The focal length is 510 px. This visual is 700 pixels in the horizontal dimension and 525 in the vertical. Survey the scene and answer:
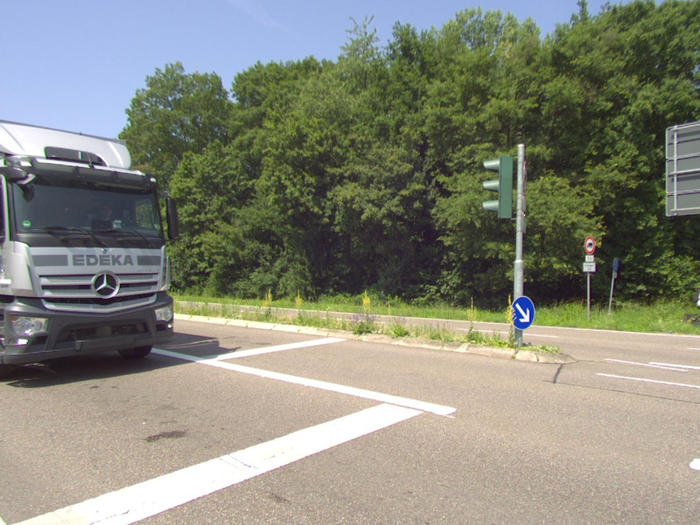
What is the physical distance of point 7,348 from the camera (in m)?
6.85

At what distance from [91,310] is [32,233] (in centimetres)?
128

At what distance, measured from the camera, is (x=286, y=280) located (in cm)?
3655

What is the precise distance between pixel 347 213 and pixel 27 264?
2433 centimetres

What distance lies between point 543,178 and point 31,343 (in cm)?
2181

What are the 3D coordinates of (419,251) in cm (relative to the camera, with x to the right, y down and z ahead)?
(427, -64, 3113)

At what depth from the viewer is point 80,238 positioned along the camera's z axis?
24.5 ft

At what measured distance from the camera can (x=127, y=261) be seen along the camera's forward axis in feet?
26.0

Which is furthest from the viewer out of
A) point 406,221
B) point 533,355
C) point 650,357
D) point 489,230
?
point 406,221

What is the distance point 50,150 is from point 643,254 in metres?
25.9

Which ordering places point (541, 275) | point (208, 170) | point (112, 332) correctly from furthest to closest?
point (208, 170), point (541, 275), point (112, 332)

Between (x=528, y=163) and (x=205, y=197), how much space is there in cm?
2976

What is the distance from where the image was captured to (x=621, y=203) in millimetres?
24171

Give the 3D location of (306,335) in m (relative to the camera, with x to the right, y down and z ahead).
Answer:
(-1.00, 1.63, 11.81)

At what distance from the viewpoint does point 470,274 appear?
29.7 m

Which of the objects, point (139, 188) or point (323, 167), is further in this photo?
point (323, 167)

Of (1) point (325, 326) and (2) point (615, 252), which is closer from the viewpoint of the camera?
(1) point (325, 326)

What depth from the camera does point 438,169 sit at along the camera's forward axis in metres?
30.3

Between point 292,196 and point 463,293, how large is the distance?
1166 centimetres

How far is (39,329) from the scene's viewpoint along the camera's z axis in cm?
704

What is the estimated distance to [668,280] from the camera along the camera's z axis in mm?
24926

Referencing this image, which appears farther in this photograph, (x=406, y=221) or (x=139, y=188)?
(x=406, y=221)

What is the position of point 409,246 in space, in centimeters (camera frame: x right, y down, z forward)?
(340, -88, 2923)
